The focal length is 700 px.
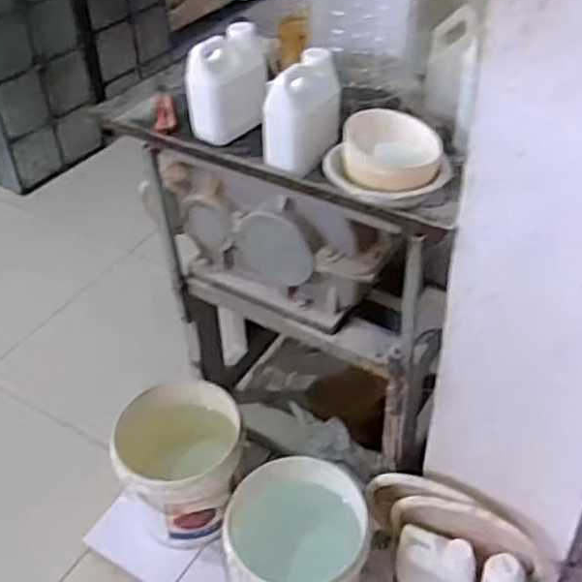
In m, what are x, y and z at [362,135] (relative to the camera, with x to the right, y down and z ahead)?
(0.110, -0.239, 1.058)

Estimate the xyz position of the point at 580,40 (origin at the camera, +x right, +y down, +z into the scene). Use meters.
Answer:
(0.315, -0.272, 0.733)

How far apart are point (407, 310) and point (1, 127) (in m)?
1.846

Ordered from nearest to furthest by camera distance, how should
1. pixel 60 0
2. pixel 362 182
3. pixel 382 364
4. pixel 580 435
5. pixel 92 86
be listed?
pixel 362 182 → pixel 580 435 → pixel 382 364 → pixel 60 0 → pixel 92 86

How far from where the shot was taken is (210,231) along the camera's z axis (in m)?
1.320

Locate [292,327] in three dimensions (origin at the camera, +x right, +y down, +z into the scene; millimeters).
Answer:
(5, 69, 1345)

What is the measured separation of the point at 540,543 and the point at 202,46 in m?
1.062

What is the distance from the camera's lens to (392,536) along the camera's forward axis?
147.1 cm

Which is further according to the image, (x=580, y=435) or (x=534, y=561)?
(x=534, y=561)

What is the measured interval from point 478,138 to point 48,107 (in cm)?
201.4

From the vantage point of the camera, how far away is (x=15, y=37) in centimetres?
229.4

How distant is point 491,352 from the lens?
3.635 ft

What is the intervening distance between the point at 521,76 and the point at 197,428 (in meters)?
1.015

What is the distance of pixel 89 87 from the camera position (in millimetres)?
2628

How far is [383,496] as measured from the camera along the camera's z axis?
1513mm

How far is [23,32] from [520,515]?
6.816 feet

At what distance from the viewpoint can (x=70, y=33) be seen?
245.2 cm

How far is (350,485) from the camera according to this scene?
1.365m

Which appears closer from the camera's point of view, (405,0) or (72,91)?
(405,0)

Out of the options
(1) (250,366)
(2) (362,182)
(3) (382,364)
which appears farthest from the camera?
(1) (250,366)

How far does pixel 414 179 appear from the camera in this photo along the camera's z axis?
3.337 ft

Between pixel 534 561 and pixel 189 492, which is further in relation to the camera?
pixel 189 492

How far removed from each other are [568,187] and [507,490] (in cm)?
65.1
